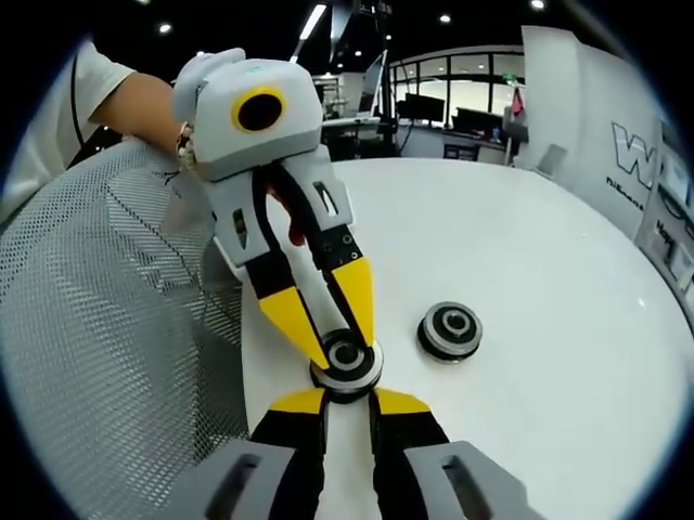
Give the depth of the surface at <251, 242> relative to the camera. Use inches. 4.6 in
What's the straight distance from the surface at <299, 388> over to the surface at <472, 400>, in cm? 10.9 cm
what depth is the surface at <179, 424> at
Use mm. 88 mm
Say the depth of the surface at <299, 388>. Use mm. 128 mm
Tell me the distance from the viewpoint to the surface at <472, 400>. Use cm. 11.4 cm
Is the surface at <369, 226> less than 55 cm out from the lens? Yes
